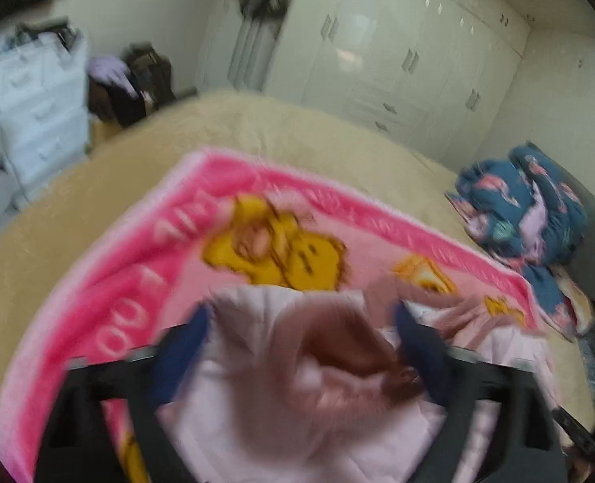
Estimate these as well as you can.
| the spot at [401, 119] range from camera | 2.10 m. |
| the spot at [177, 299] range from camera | 0.27 m. |
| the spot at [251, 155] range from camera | 0.62 m. |
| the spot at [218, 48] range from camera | 2.19 m. |
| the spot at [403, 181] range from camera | 0.88 m. |
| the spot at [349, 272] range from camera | 0.40 m. |
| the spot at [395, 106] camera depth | 2.03 m. |
